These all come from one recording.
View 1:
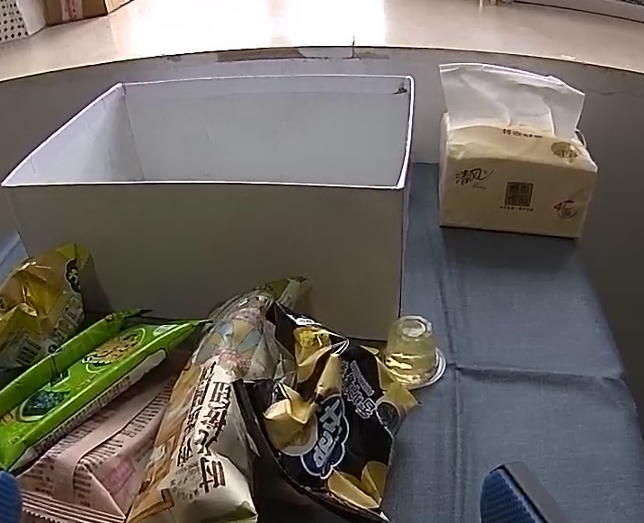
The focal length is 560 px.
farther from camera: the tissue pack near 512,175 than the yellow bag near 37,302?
Yes
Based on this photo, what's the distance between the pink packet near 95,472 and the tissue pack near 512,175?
15.2 inches
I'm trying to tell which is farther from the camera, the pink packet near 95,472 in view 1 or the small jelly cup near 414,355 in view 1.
The small jelly cup
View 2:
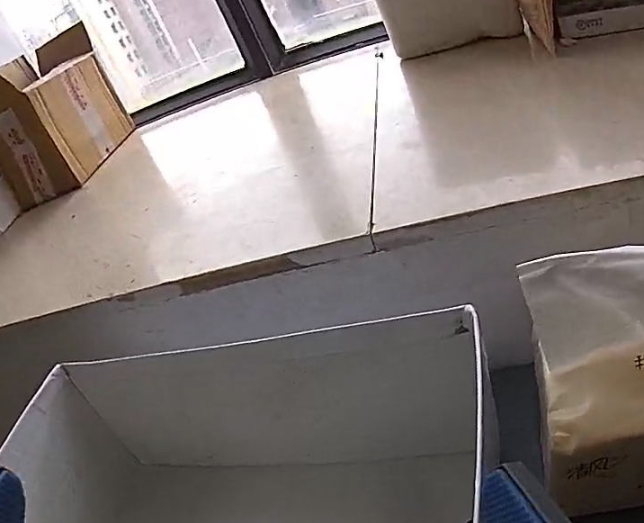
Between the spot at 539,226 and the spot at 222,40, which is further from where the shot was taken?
The spot at 222,40
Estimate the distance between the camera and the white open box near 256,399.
13.1 inches
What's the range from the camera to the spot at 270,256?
14.3 inches
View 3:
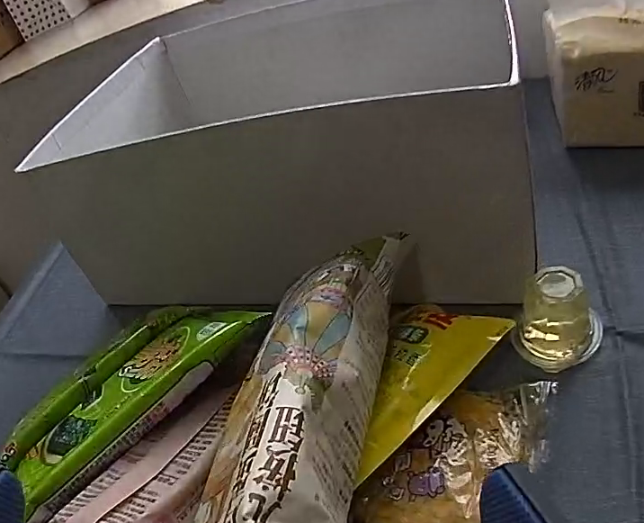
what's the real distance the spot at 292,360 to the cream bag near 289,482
1.8 inches
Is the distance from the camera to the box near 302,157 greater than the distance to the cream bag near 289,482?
Yes
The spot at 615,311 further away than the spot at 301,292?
Yes
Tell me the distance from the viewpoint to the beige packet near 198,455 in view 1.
8.0 inches
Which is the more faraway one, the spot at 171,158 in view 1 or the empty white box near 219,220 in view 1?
The spot at 171,158 in view 1
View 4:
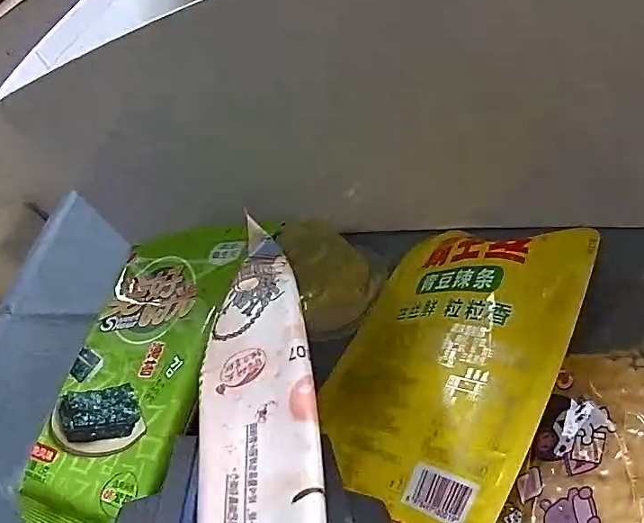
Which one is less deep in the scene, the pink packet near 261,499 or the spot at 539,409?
The pink packet near 261,499
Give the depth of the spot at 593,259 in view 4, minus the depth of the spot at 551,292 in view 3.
-3.3 inches
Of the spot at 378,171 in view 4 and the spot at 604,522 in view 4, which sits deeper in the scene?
The spot at 378,171 in view 4
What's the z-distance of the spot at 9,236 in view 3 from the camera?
29.6 inches
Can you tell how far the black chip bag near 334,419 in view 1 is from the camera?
9.8 inches
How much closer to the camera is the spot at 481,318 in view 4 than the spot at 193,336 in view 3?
2.9 inches
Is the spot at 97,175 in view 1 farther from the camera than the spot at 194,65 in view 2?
No
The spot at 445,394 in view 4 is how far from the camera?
5.9 inches
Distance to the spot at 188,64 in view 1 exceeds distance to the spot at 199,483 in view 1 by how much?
14.2 inches
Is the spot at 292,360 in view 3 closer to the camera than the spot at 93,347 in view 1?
Yes
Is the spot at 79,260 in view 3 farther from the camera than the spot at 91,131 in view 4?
Yes
